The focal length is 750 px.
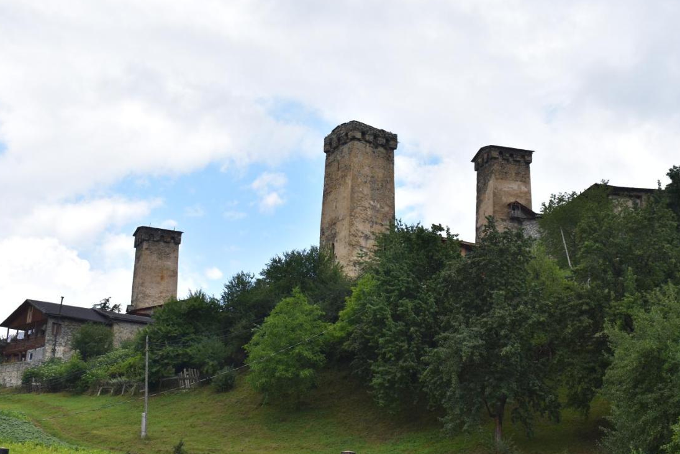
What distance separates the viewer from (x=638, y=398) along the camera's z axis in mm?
21741

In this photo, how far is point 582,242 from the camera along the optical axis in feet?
119

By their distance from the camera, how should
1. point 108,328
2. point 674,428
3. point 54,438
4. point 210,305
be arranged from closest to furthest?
point 674,428, point 54,438, point 210,305, point 108,328

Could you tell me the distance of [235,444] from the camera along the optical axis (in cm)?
3480

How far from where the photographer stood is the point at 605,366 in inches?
1119

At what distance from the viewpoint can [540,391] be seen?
28891 millimetres

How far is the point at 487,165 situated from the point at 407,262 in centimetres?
3330

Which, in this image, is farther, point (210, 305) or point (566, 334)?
point (210, 305)

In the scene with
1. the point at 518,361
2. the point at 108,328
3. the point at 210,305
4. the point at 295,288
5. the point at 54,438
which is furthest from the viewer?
the point at 108,328

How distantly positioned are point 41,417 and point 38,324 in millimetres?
23467

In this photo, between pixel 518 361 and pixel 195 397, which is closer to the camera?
pixel 518 361

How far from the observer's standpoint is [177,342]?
1940 inches

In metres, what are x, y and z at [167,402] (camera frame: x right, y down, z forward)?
(-9.99, 10.20, 44.19)

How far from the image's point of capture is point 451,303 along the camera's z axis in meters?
33.3

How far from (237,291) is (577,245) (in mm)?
24257

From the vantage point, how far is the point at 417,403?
120ft

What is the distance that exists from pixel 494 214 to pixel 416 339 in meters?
33.9

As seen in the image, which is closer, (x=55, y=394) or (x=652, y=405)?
(x=652, y=405)

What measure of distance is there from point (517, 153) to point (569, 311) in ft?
137

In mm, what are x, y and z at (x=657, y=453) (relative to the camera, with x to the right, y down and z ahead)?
(8778, 6251, 20656)

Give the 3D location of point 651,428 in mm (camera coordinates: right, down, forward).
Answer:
(8796, 5699, 21151)

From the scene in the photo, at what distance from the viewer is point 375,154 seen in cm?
6117

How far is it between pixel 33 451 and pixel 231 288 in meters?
26.5
